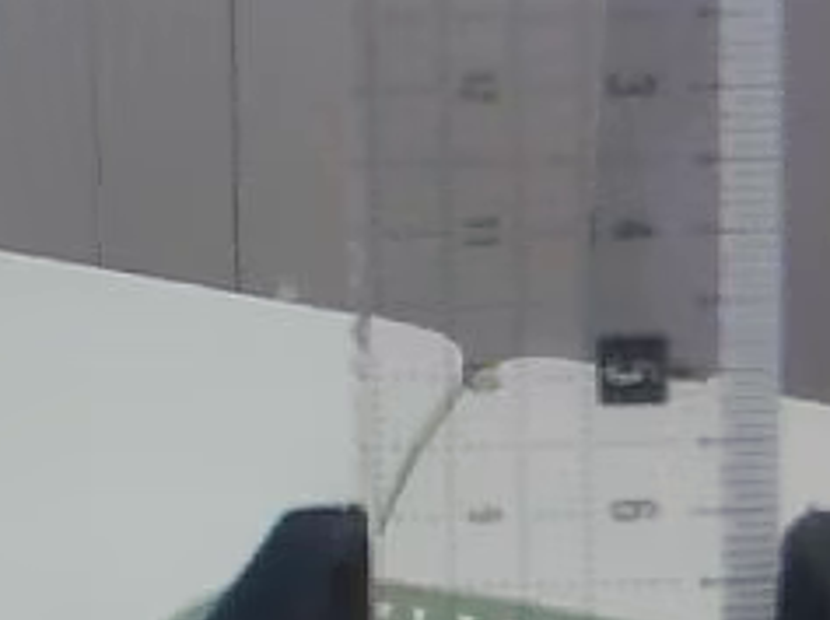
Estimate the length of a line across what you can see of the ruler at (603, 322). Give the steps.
Actual size ≈ 2.9 cm
Edges: (358, 322), (779, 322)
Size in the image = 779 - 358 = 421 px
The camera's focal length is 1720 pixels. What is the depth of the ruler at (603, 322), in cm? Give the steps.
Depth = focal length · actual size / size in the image = 1720 · 2.9 / 421 = 11.8 cm
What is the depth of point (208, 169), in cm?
211.7
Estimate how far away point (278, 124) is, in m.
2.099
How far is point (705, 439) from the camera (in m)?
0.121
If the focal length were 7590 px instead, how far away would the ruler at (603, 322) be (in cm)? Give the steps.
Depth = focal length · actual size / size in the image = 7590 · 2.9 / 421 = 52.3 cm
